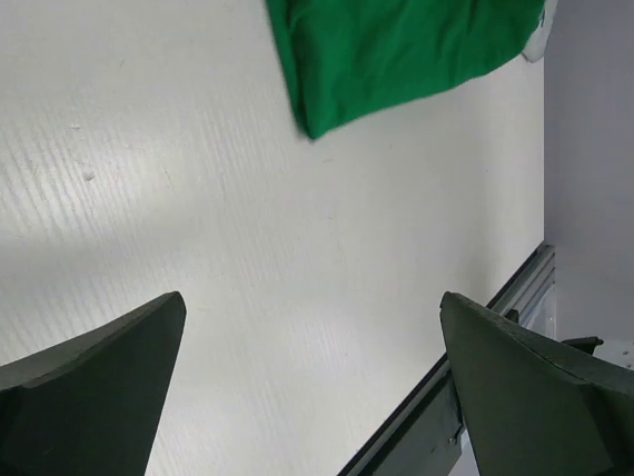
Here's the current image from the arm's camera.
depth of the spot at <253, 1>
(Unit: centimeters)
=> 26.3 centimeters
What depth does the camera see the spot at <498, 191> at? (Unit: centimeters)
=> 56.8 centimeters
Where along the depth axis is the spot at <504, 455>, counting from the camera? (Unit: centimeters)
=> 9.8 centimeters
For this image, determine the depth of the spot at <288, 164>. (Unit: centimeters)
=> 29.5 centimeters
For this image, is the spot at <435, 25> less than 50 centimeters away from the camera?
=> yes
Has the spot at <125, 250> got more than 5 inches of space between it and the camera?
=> yes
